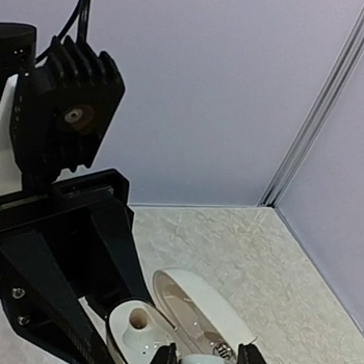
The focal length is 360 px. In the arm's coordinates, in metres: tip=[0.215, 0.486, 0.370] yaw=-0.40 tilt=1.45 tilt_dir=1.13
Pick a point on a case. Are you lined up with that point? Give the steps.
Case: at (134, 337)
Spot straight below the gripper: (206, 360)
Gap right in the picture ≈ -0.019 m
Gap up in the picture ≈ 0.012 m
Picture right, in the arm's axes = (cos(yaw), sin(yaw)) = (cos(-0.40), sin(-0.40)) = (0.921, -0.389)
Picture up, in the arm's axes = (-sin(yaw), cos(yaw)) = (0.389, 0.921)
Move = gap right · picture right + gap up · picture up = -0.019 · (0.921, -0.389) + 0.012 · (0.389, 0.921) = (-0.013, 0.018) m
Goal = tip + move = (0.215, 0.486) + (-0.013, 0.018) = (0.202, 0.504) m
Distance to move = √((-0.013)² + 0.018²) = 0.022 m
Lined up (within 0.02 m)? 0.022 ≥ 0.02, so no
